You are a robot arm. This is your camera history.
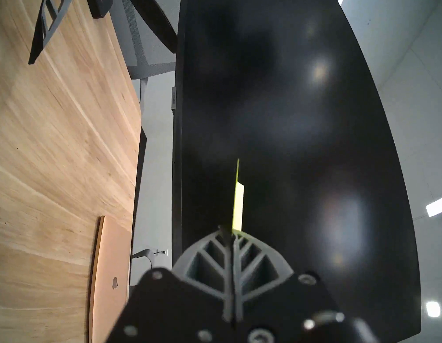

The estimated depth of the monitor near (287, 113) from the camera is 336 mm.
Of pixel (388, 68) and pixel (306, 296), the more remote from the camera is pixel (388, 68).
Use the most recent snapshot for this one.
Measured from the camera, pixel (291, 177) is 305 mm away.
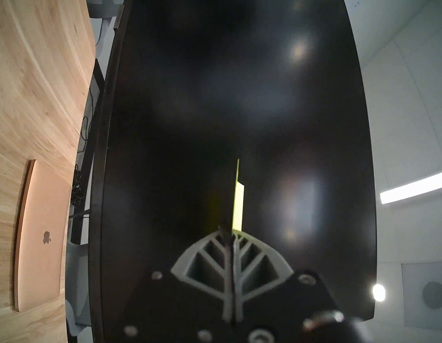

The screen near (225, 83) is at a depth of 265 mm.
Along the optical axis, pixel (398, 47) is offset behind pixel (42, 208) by 1301 mm.
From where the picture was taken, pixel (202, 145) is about 249 mm away.
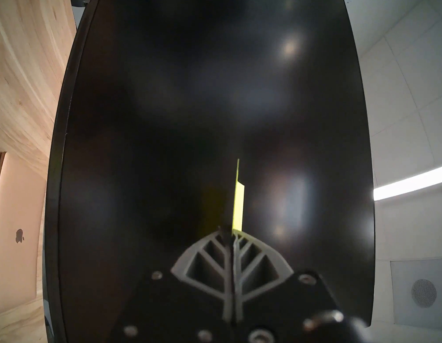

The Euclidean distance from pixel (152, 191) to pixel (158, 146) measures 43 mm.
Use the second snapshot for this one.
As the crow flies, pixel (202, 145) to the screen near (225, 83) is 86 mm.
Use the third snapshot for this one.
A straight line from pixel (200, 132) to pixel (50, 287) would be 206 mm long.
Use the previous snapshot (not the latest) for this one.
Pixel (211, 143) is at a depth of 251 mm.
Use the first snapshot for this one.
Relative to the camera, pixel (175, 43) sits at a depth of 492 mm.
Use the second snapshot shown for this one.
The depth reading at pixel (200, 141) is 250 mm.
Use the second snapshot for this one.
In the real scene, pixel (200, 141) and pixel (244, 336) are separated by 217 mm, point to point.
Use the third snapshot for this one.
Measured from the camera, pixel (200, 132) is 215 mm away.
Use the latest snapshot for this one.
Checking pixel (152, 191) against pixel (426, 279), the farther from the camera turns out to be pixel (426, 279).
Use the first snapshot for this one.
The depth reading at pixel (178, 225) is 293 mm.
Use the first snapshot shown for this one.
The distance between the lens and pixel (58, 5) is 302 mm.
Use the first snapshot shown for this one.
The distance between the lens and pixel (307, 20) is 394 mm.
